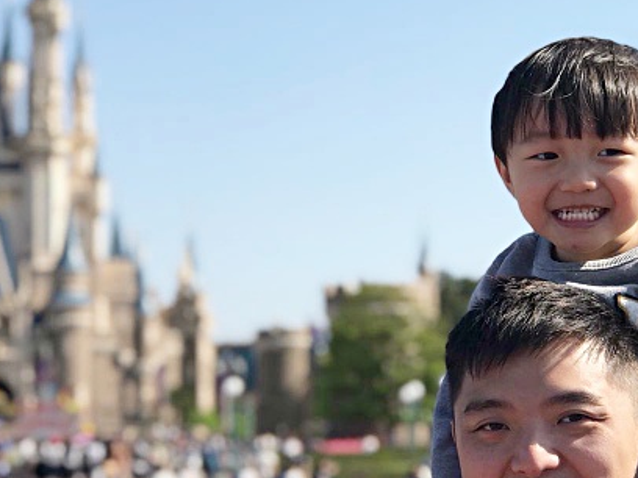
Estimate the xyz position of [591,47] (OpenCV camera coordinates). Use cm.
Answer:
(41, -29, 214)

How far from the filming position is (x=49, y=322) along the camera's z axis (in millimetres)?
76438

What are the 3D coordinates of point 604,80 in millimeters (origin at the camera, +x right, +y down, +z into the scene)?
(420, -234, 2112)

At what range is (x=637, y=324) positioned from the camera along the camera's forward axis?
6.96 ft

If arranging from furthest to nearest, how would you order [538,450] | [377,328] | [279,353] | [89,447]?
[279,353] → [377,328] → [89,447] → [538,450]

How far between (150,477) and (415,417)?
48.7ft

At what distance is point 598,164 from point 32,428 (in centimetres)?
6590

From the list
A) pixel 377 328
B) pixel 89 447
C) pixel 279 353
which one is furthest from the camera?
pixel 279 353

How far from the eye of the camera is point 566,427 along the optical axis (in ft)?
6.68

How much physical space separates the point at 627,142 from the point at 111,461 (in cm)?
3133

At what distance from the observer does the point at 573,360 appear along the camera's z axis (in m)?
2.05

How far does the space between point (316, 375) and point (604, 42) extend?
5810cm

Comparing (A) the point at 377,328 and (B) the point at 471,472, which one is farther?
(A) the point at 377,328

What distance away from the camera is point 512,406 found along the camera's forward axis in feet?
6.75

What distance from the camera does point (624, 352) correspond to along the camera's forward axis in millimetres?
2073

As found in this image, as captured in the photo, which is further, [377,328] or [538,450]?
[377,328]

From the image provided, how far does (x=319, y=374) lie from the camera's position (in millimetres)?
57246

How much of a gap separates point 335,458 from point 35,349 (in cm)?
3368

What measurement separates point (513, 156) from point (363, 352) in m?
51.7

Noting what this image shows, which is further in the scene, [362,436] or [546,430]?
[362,436]

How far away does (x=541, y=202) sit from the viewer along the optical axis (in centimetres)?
216

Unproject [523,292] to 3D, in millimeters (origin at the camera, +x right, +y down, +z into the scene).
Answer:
(303, 80, 2135)

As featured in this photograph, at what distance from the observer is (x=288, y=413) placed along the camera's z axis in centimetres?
6971
